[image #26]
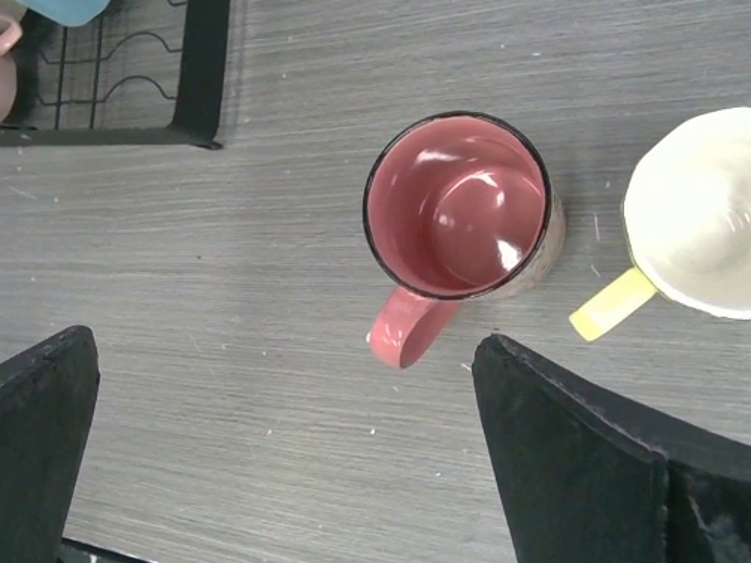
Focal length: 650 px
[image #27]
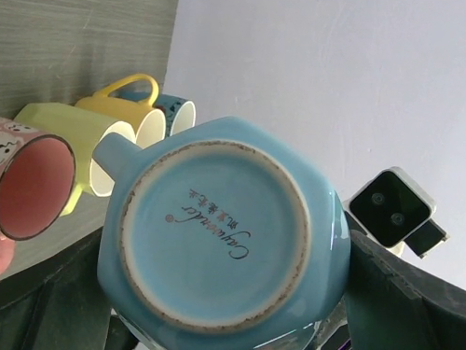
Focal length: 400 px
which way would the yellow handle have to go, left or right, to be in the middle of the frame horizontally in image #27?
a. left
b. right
b.
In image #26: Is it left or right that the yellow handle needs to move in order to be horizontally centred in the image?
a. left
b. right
a.
